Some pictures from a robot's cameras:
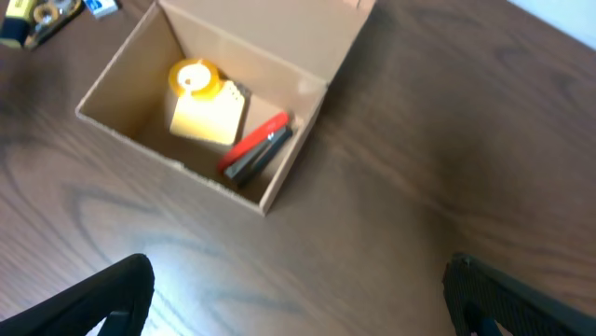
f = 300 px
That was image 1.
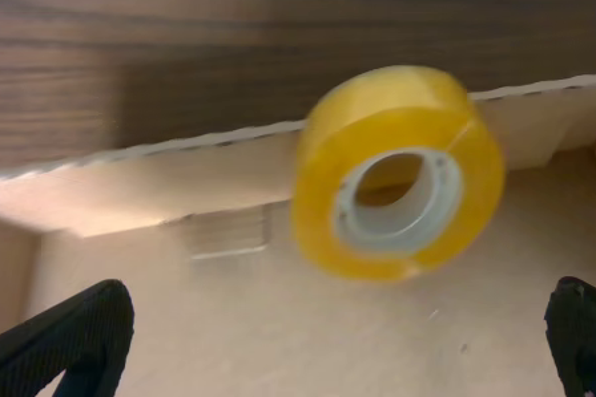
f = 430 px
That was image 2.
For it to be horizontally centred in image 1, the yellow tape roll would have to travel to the right.
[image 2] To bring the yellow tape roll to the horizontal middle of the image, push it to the left.
